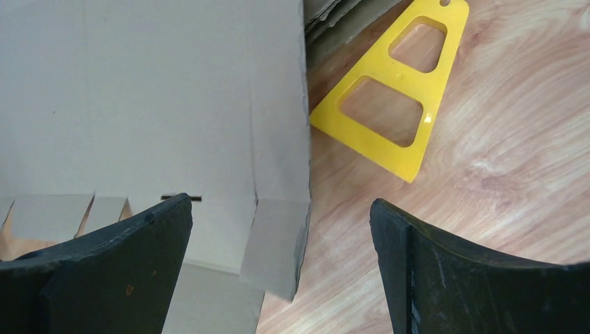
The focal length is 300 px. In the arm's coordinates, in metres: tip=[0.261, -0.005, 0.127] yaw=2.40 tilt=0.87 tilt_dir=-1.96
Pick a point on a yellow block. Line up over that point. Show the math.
Yellow block: pixel (421, 85)
Spot straight below the gripper: (338, 176)
Gap right in the picture: about 0.064 m
Gap up in the picture: about 0.069 m
Picture right, in the arm's axes = (cos(yaw), sin(yaw)) = (cos(2.40), sin(2.40)) = (-0.737, 0.675)
Picture up, in the arm's axes = (-sin(yaw), cos(yaw)) = (-0.675, -0.737)
Move = gap right * picture right + gap up * picture up = 0.064 * (-0.737, 0.675) + 0.069 * (-0.675, -0.737) = (-0.094, -0.008) m
New position = tip + move = (0.261, -0.005) + (-0.094, -0.008) = (0.167, -0.013) m
Length of the move = sqrt((-0.094)^2 + (-0.008)^2) = 0.094 m
Lined up to begin with (within 0.02 m)? 0.094 >= 0.02, so no
